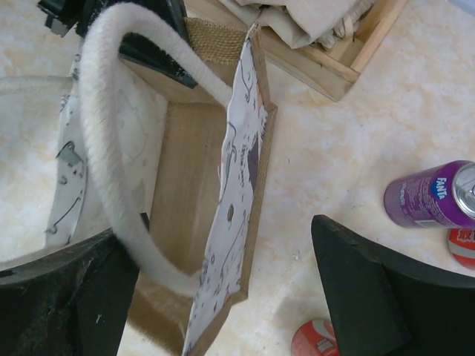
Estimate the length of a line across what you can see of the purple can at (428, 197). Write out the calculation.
Physical size ~ 5.9 cm
Edges: (428, 169), (428, 226)
Size in the image = 226 - 169 = 57 px
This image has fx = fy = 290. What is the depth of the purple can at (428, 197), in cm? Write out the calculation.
Distance = focal length * physical size / size in the image = 290 * 5.9 / 57 = 30.0 cm
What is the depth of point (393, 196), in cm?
33.8
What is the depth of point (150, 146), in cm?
31.6
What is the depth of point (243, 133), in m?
0.21
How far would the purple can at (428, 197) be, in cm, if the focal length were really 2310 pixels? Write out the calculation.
Distance = focal length * physical size / size in the image = 2310 * 5.9 / 57 = 239.1 cm
